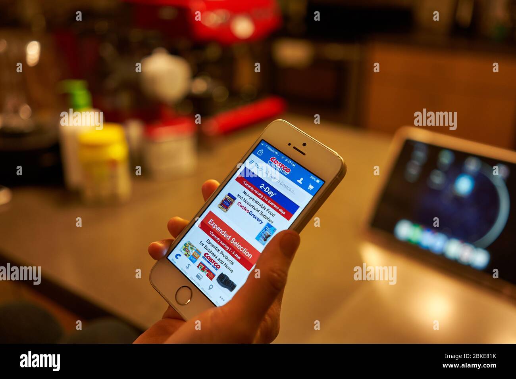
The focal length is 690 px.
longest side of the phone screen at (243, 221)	0.087 m
